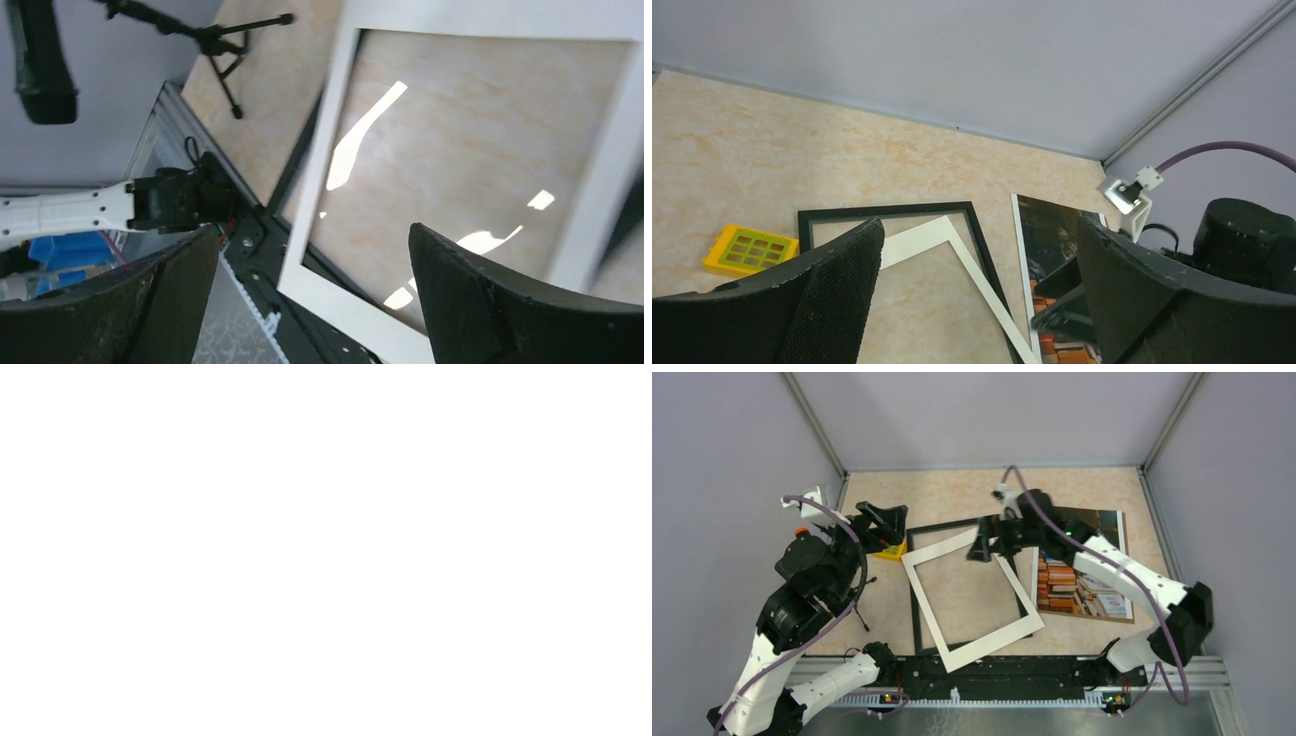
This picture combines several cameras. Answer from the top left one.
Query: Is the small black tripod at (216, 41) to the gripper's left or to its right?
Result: Left
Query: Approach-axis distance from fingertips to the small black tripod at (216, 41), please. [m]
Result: About 0.360 metres
